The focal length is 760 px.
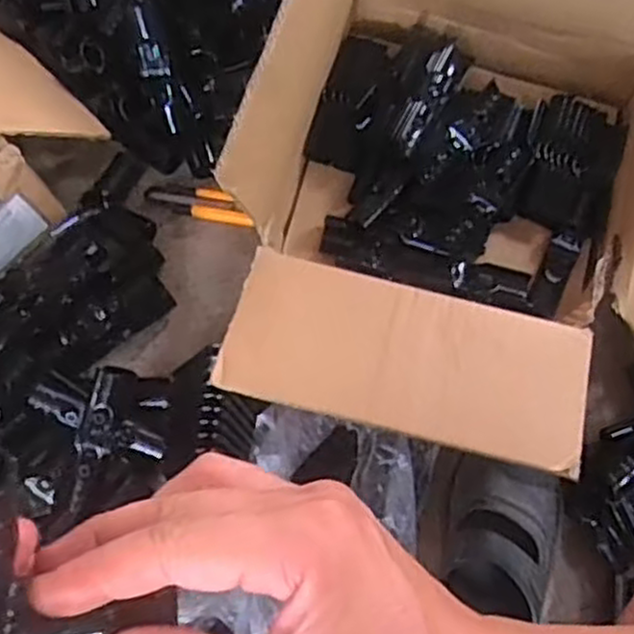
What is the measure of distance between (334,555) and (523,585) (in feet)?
1.505

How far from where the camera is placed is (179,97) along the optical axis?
0.842 meters

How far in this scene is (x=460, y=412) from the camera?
2.021 feet

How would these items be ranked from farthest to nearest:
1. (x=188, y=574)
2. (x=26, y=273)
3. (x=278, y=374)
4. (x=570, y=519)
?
(x=26, y=273)
(x=570, y=519)
(x=278, y=374)
(x=188, y=574)

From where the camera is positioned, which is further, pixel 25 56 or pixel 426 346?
pixel 25 56

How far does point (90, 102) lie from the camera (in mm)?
850

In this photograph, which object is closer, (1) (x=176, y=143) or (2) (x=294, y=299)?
(2) (x=294, y=299)

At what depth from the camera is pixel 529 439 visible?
60.9 cm

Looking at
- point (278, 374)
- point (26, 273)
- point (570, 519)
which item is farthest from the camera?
point (26, 273)

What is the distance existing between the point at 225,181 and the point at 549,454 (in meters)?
0.331

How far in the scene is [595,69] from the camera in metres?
0.777

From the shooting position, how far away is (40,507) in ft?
2.318

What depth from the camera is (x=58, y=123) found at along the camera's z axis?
29.78 inches

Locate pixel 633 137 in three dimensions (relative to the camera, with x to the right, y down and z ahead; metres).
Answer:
(0.328, -0.186, 0.768)

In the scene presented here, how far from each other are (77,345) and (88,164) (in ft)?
0.780

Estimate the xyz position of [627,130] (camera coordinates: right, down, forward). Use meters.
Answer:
(0.332, -0.200, 0.793)

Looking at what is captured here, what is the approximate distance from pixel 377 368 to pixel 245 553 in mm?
393

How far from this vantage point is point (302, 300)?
643 mm

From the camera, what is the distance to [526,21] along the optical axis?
782 millimetres

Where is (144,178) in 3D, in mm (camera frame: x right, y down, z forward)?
(-188, -152, 858)

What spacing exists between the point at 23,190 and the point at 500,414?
0.483 meters

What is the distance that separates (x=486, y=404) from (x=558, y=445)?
0.066m

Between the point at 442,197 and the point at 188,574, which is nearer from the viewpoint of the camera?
the point at 188,574
